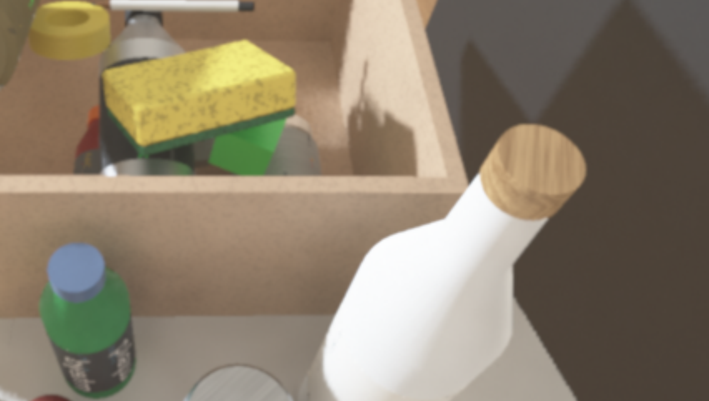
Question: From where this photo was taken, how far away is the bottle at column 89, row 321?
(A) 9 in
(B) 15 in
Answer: B

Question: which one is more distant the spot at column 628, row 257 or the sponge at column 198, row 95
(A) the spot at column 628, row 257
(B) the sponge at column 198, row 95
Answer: A

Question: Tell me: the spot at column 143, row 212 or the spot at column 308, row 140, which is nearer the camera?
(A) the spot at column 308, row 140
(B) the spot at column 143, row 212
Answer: B

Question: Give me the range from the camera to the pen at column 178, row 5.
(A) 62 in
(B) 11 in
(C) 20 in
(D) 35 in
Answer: C

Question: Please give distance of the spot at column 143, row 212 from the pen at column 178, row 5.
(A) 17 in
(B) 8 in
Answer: B

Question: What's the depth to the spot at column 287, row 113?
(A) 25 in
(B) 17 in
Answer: B

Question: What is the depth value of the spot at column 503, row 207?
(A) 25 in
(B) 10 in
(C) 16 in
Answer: B

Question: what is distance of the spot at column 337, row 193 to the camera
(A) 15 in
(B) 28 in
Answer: A

